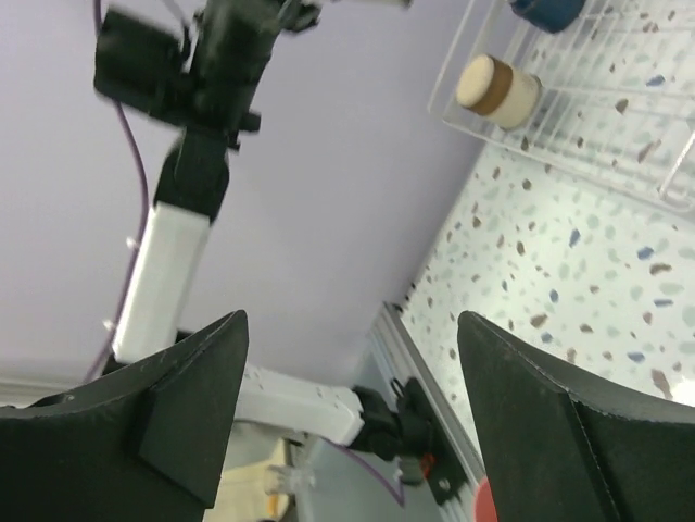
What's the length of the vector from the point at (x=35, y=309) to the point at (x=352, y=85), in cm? 64.7 centimeters.
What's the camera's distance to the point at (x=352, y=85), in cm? 66.0 centimeters.
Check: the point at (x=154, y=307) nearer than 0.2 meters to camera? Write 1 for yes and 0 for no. 0
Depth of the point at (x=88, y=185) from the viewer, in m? 0.641 meters.
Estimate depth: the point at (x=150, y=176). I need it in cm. 65.4 centimeters.
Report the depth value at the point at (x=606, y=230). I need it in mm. 470 millimeters.
